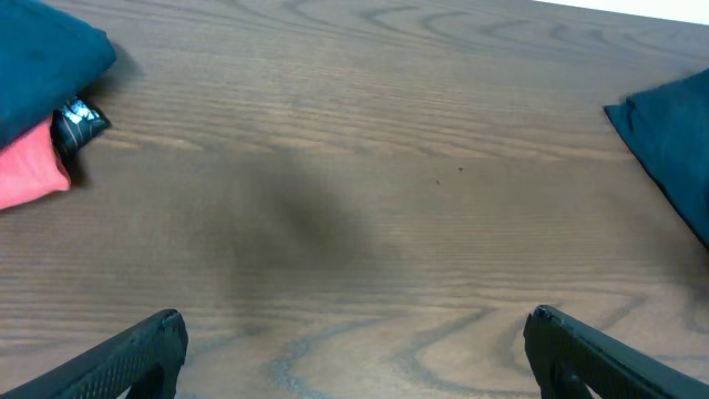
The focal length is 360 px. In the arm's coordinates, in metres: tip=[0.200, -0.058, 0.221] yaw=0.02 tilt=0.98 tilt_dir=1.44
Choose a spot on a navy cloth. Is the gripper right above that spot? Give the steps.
Navy cloth: pixel (58, 54)
Spot straight below the gripper: (294, 374)
Error right in the image ≈ -0.227 m
Error up in the image ≈ 0.237 m
Image right, in the arm's axes = (cos(yaw), sin(yaw)) = (cos(0.02), sin(0.02)) = (1.000, 0.020)
Image up, in the arm's axes = (-sin(yaw), cos(yaw)) = (-0.020, 1.000)
Move = error right × image right + error up × image up = -0.227 × (1.000, 0.020) + 0.237 × (-0.020, 1.000) = (-0.232, 0.232) m
Target = tip + move = (0.200, -0.058) + (-0.232, 0.232) = (-0.032, 0.174) m
Distance to move = √((-0.232)² + 0.232²) = 0.328 m
Lined up (within 0.02 m)? 0.328 ≥ 0.02, so no
